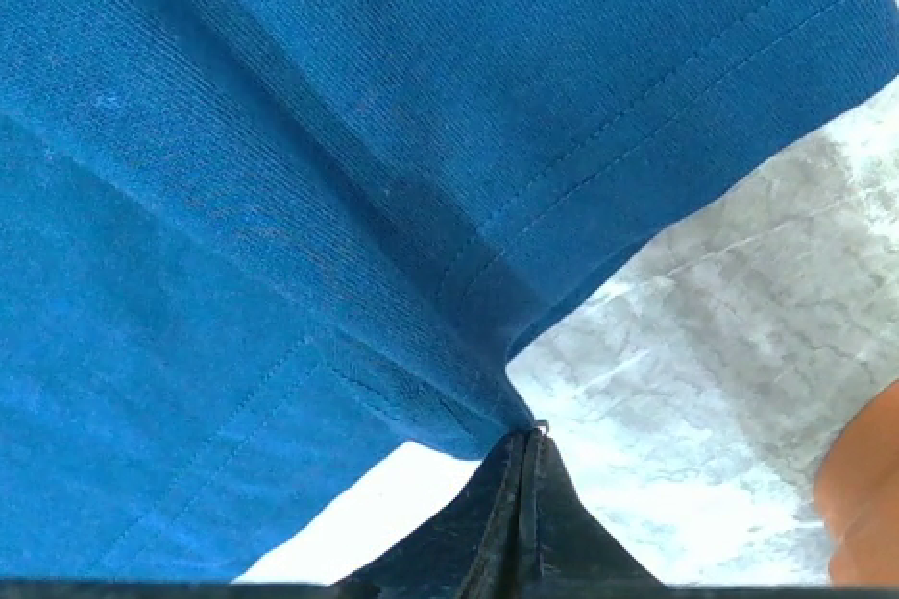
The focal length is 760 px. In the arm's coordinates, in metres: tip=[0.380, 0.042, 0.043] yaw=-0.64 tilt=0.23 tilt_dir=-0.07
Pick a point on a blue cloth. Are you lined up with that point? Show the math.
Blue cloth: pixel (275, 164)
Spot straight below the gripper: (507, 360)
Error right in the picture ≈ -0.033 m
Error up in the picture ≈ 0.063 m
Picture right, in the arm's axes = (cos(yaw), sin(yaw)) = (cos(-0.64), sin(-0.64)) = (0.802, -0.597)
Picture up, in the arm's axes = (-sin(yaw), cos(yaw)) = (0.597, 0.802)
Move = error right × picture right + error up × picture up = -0.033 × (0.802, -0.597) + 0.063 × (0.597, 0.802) = (0.011, 0.070) m
New position = tip + move = (0.380, 0.042) + (0.011, 0.070) = (0.391, 0.112) m
Distance to move = √(0.011² + 0.070²) = 0.071 m
Lined up (within 0.02 m)? 0.071 ≥ 0.02, so no
